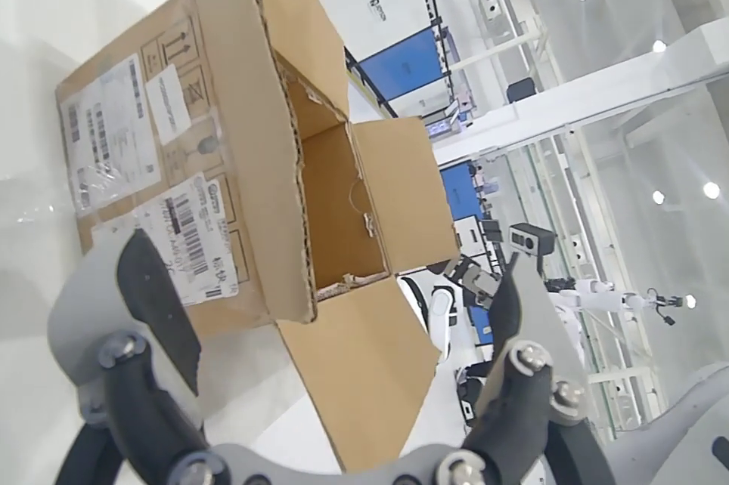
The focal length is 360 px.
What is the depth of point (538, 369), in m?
0.079
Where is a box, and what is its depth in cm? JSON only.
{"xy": [209, 129], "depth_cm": 23.4}
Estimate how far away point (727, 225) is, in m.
4.220
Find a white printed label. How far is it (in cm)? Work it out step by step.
Location: (111, 151)
Edge pixels: (96, 79), (119, 198)
Size in the image = sqrt((119 - 96)**2 + (198 - 79)**2) = 121 px
True size ~ 9.5 cm
Depth = focal length * true size / size in the image = 360 * 9.5 / 121 = 28.3 cm
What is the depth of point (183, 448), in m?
0.068
